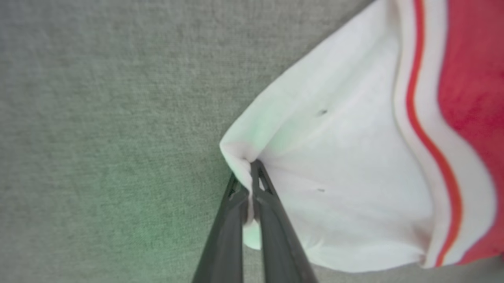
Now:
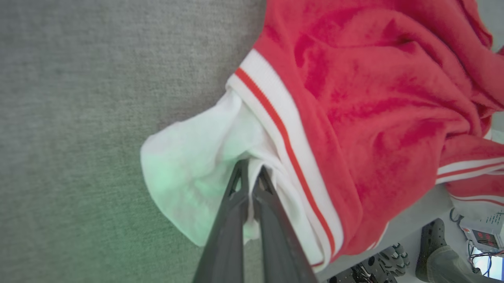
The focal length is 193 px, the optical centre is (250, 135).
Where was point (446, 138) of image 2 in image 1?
out of view
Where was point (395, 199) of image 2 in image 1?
out of view
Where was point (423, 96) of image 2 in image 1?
out of view
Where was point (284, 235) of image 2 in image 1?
on the gripper
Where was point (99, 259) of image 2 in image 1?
out of view
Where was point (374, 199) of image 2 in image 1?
out of view
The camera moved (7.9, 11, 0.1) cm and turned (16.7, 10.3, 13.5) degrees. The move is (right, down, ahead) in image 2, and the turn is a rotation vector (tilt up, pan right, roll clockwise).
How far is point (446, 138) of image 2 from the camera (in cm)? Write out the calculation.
Match in image 1: out of view, so can't triangulate
Depth by eye: about 15.2 cm
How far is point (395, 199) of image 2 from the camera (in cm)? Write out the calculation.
Match in image 1: out of view, so can't triangulate
Depth by eye: about 13.3 cm
